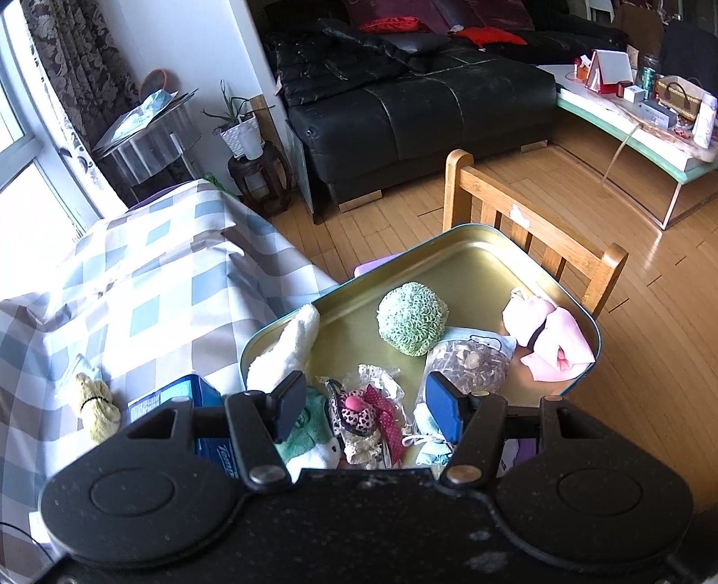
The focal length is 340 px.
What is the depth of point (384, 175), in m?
1.056
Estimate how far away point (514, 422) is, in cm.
8.2
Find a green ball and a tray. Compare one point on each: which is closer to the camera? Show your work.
Green ball: pixel (412, 315), depth ≈ 26.8 cm
Tray: pixel (472, 264), depth ≈ 34.9 cm
Comparison: 26.8 < 34.9
Closer: green ball
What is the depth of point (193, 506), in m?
0.042
